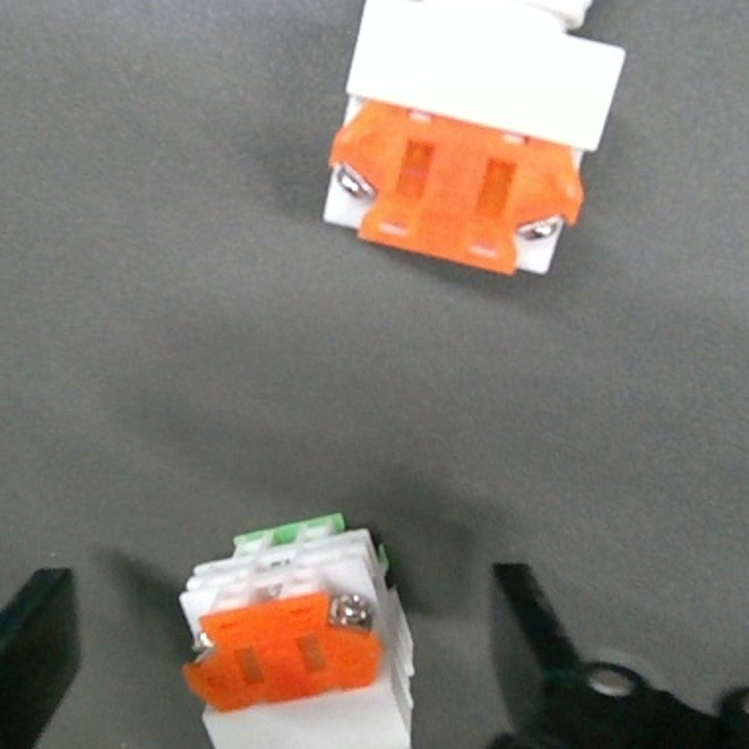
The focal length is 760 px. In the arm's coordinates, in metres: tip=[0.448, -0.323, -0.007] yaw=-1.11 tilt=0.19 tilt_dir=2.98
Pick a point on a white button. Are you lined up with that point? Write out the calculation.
White button: pixel (293, 663)
Going straight down, the gripper lands at: (286, 620)
Gap right in the picture ≈ 0.006 m
Gap up in the picture ≈ 0.010 m (as if seen from straight overhead; perspective puts the point's pixel below the landing spot)
Picture right, in the arm's axes = (cos(yaw), sin(yaw)) = (cos(-1.11), sin(-1.11)) = (0.445, -0.896)
Picture up, in the arm's axes = (-sin(yaw), cos(yaw)) = (0.896, 0.445)
Move = gap right × picture right + gap up × picture up = 0.006 × (0.445, -0.896) + 0.010 × (0.896, 0.445) = (0.012, -0.001) m
New position = tip + move = (0.448, -0.323) + (0.012, -0.001) = (0.460, -0.324) m
Distance to move = √(0.012² + (-0.001)²) = 0.012 m
Lined up (within 0.02 m)? 0.012 < 0.02, so yes
